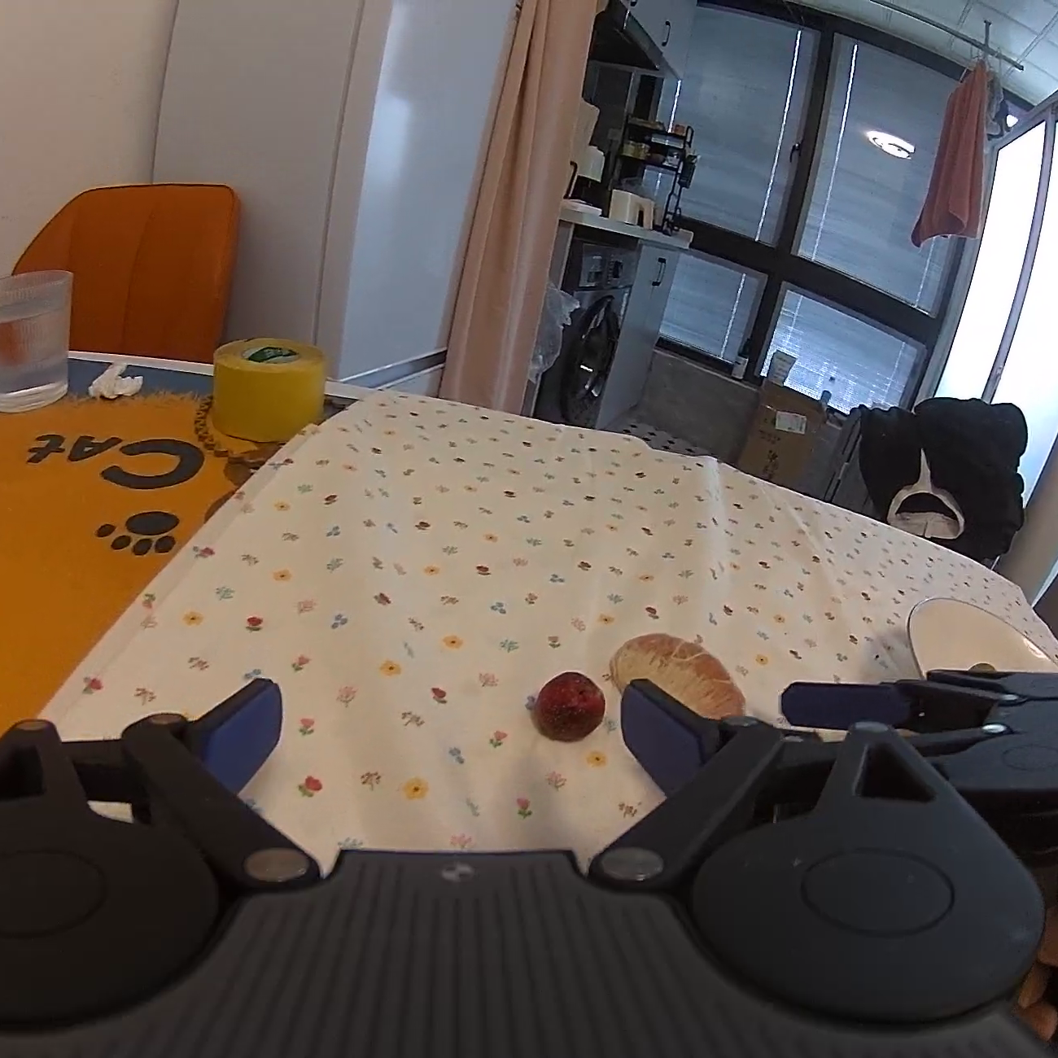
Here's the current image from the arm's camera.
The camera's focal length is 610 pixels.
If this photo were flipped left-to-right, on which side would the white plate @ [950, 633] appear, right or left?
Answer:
left
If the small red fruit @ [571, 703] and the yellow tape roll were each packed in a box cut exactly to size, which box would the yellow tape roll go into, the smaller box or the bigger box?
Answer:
the bigger box
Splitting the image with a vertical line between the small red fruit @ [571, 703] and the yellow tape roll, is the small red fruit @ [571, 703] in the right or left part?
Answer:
right
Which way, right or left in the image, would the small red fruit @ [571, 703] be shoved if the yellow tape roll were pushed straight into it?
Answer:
right
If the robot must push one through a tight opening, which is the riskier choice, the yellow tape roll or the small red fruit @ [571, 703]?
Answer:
the yellow tape roll
